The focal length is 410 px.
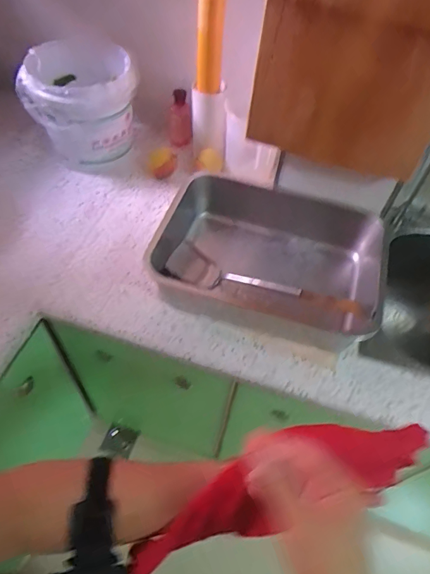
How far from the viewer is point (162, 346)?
698 mm

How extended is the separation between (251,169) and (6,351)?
0.600 m

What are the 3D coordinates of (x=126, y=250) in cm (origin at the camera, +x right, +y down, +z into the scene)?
(-17.4, -7.3, 80.2)

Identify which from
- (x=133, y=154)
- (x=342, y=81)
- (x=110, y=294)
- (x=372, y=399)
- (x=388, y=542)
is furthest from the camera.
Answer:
(x=388, y=542)

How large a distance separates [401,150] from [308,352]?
35.2 cm

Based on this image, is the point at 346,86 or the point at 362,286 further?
the point at 362,286

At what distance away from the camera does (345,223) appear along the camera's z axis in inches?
31.53

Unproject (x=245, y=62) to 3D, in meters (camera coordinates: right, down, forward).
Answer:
(0.061, -0.458, 0.833)

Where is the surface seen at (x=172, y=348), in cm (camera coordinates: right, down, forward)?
(-7.2, 10.4, 69.8)

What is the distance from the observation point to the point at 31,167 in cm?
93.4

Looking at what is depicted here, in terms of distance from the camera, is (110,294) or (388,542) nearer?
(110,294)

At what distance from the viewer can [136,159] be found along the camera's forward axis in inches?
36.66

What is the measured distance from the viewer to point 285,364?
0.677 metres

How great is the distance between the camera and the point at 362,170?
70.2cm

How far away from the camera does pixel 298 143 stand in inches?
26.82

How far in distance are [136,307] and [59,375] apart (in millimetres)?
287

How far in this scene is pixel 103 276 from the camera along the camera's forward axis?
30.01 inches

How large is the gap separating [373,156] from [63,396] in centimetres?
79.2

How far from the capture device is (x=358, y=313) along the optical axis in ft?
2.105

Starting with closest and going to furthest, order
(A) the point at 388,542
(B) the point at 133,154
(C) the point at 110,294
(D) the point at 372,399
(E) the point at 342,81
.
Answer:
(E) the point at 342,81
(D) the point at 372,399
(C) the point at 110,294
(B) the point at 133,154
(A) the point at 388,542

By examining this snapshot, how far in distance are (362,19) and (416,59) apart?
0.278ft

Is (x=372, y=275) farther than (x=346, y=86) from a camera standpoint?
Yes

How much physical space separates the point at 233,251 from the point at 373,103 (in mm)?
359
